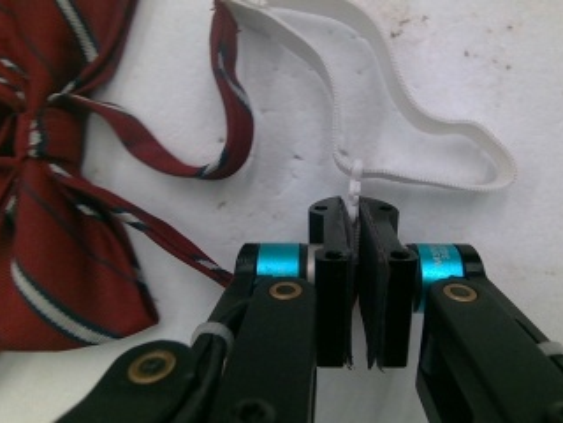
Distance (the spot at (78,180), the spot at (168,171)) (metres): 0.028
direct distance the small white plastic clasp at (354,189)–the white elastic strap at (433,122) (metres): 0.032
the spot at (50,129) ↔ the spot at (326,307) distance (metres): 0.101
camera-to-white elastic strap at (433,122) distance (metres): 0.109
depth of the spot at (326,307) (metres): 0.077
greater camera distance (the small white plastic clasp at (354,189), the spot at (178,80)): spot at (178,80)
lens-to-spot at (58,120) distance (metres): 0.123
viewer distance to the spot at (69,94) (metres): 0.124
